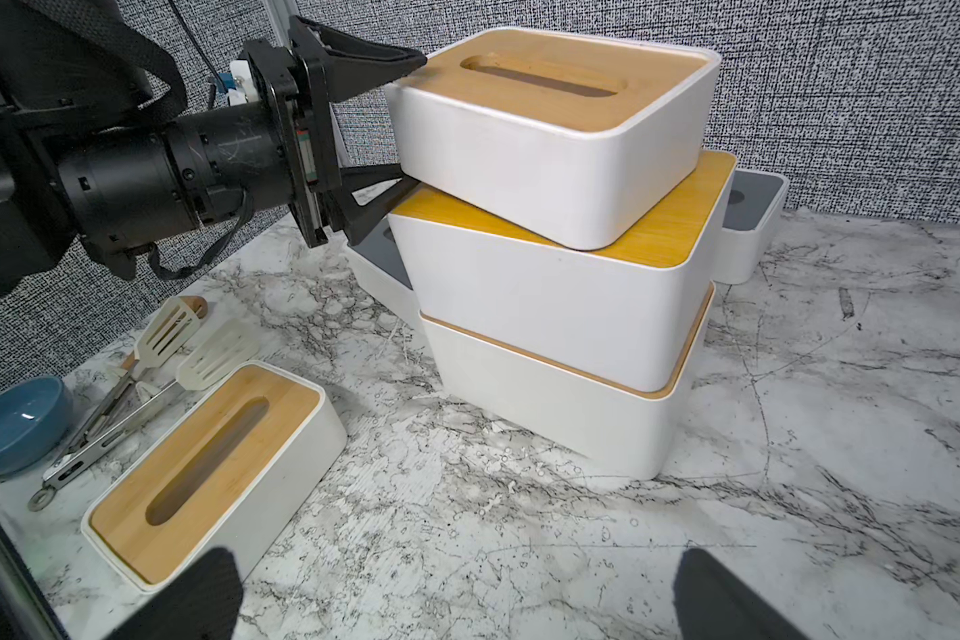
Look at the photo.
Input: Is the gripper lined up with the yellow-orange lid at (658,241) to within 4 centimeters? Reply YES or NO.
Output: NO.
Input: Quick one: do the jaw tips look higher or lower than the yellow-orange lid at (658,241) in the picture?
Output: Lower.
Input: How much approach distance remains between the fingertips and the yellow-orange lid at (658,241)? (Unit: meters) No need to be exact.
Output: 0.17 meters.
